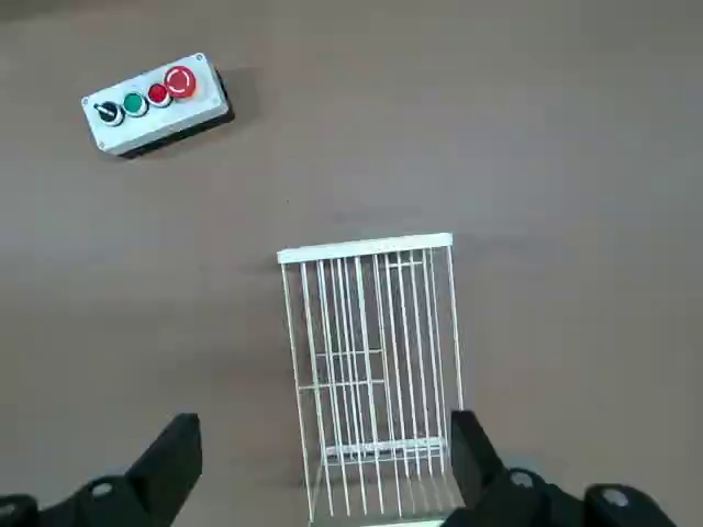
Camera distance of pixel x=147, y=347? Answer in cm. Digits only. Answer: 61.3
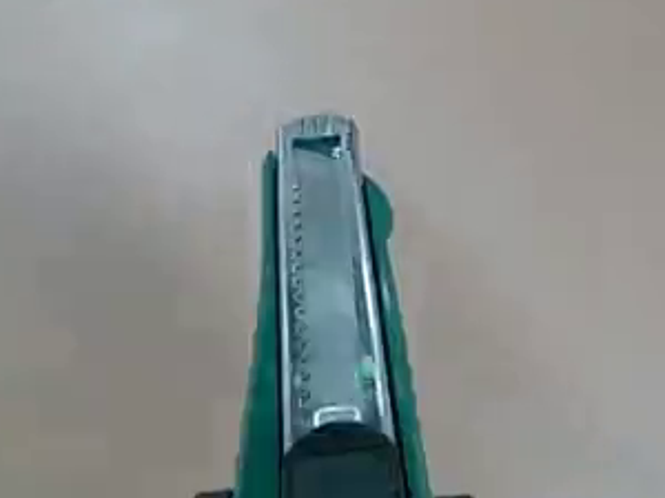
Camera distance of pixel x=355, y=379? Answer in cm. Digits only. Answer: 16.0
